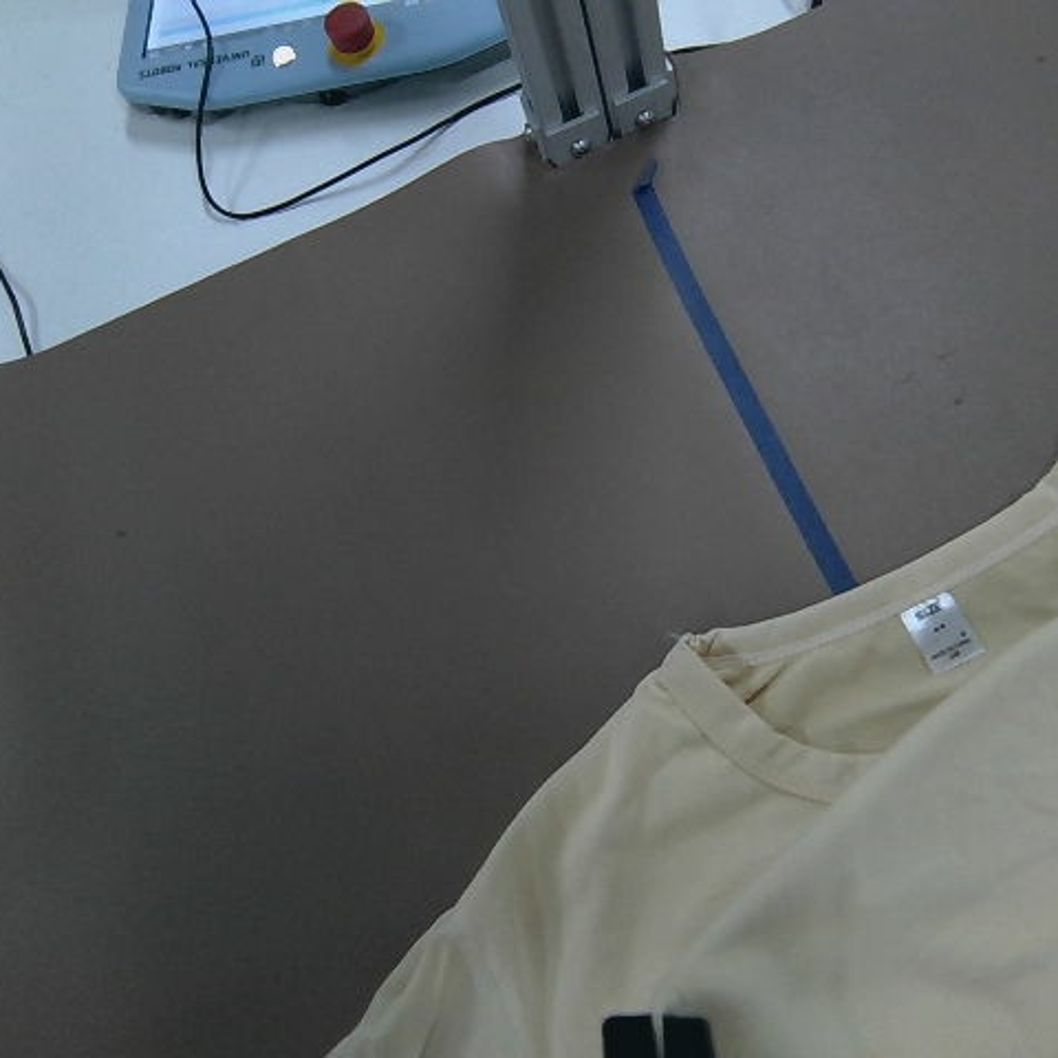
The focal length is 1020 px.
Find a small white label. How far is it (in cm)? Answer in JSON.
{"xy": [935, 622], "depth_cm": 37.5}
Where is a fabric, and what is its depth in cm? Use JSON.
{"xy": [823, 847], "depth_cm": 32.6}
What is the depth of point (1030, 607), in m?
0.371
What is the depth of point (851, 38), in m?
0.475
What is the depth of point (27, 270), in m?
0.668
